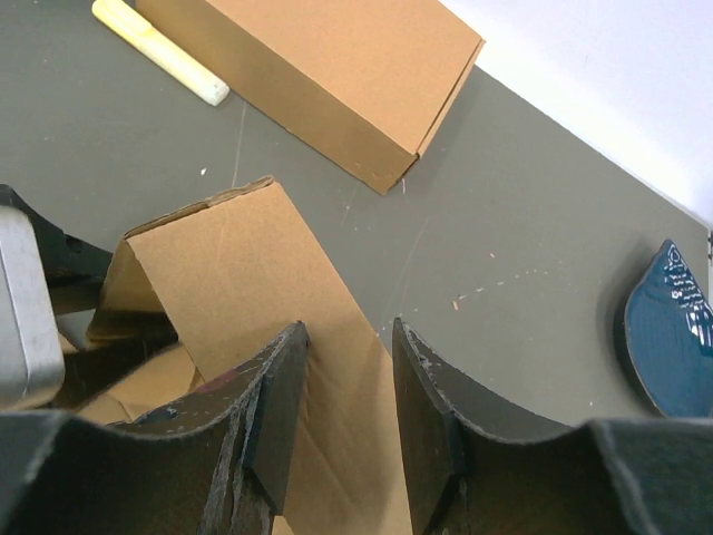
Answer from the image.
<question>The yellow marker seen at (x=202, y=86) moves left: farther from gripper? (Y/N)</question>
<answer>Y</answer>
<question>To reach the box seen at (x=362, y=78), does the yellow marker seen at (x=202, y=86) need to go left or right, judging by the image?</question>
<answer>right</answer>
<question>Assess: does a 46 centimeters forward motion of the gripper leave the fingertips short of the yellow marker seen at (x=202, y=86)? (Y/N)</question>
<answer>N</answer>
